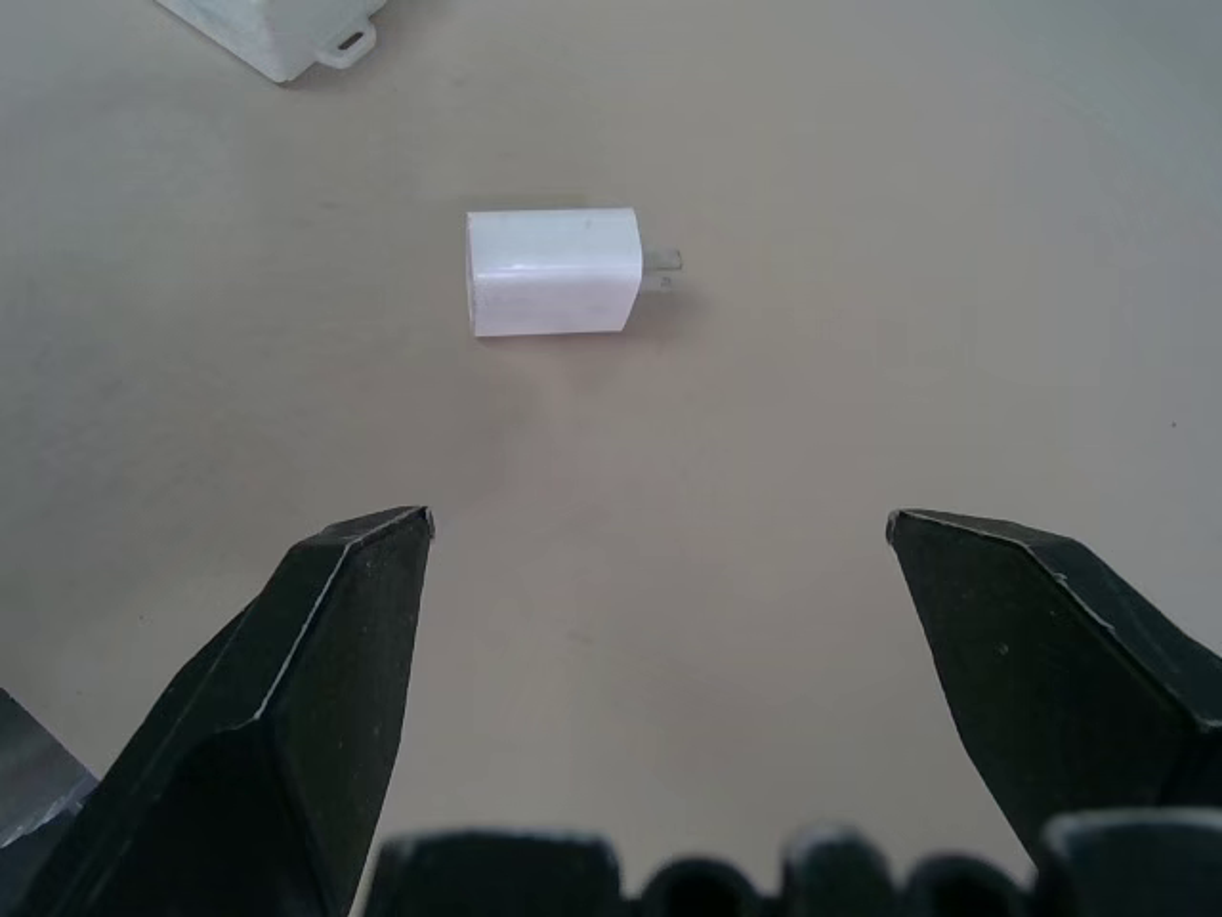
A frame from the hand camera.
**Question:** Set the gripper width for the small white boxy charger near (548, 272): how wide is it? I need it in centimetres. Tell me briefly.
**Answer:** Somewhere near 3.4 cm.

